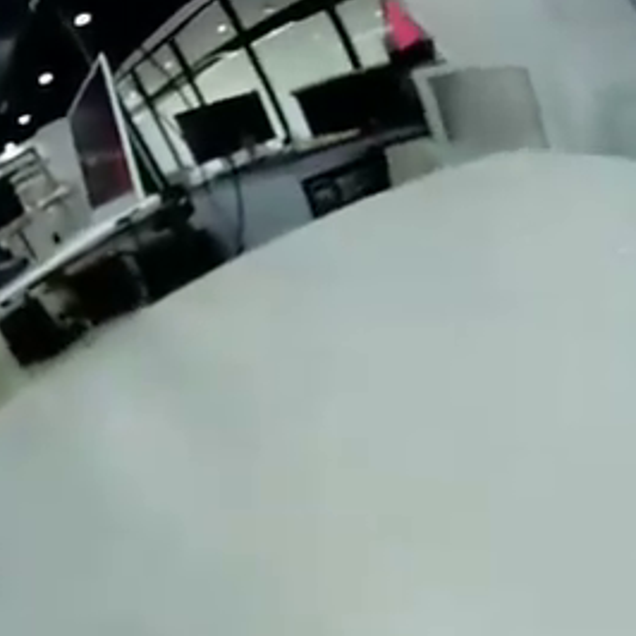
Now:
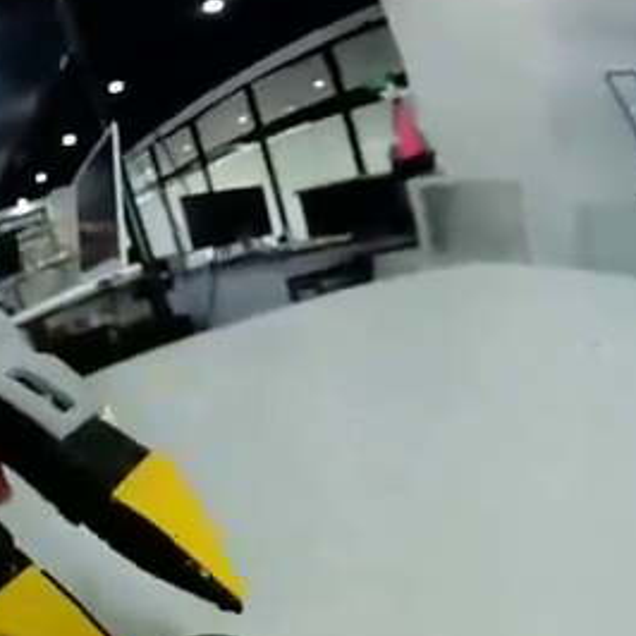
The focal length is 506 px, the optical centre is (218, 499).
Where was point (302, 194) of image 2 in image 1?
[298, 94]
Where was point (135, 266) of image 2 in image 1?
[152, 197]
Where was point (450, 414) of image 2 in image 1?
[541, 348]
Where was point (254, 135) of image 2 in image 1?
[237, 41]
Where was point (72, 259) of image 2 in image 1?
[76, 193]
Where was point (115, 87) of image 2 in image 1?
[82, 19]
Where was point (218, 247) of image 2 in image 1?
[223, 158]
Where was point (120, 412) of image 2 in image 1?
[174, 362]
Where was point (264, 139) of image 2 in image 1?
[248, 45]
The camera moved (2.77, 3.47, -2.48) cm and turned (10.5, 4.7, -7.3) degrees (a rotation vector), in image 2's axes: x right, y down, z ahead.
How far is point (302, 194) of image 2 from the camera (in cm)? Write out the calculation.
Match in image 1: (298, 94)
Lens distortion: too large to triangulate
Depth ≈ 318.2 cm
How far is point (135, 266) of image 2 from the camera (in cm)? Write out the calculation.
Match in image 1: (152, 197)
Lens distortion: too large to triangulate
Depth ≈ 68.6 cm
